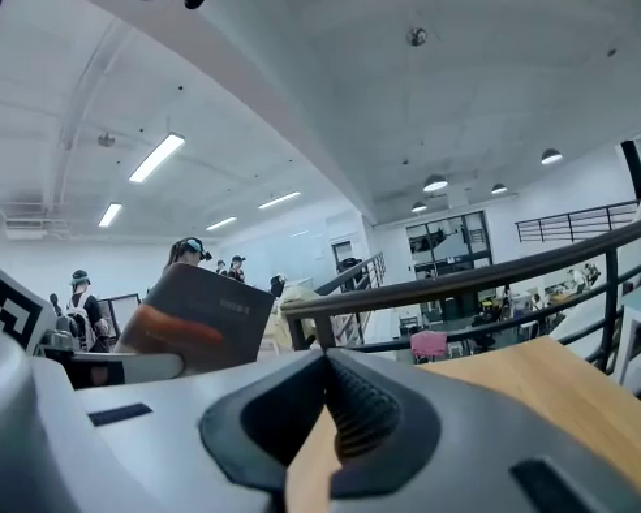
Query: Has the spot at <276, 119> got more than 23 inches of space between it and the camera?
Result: yes
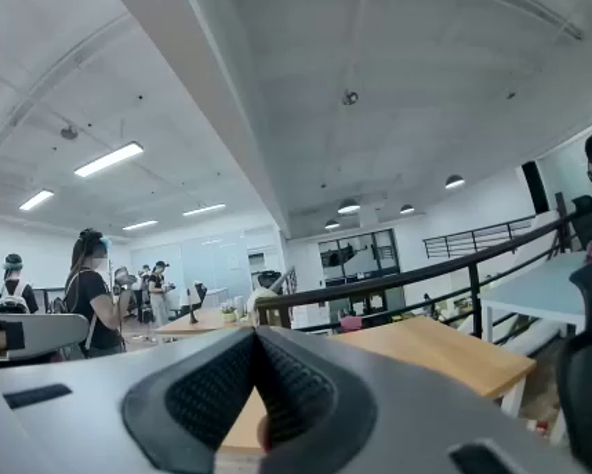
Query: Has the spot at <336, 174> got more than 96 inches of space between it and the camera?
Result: yes
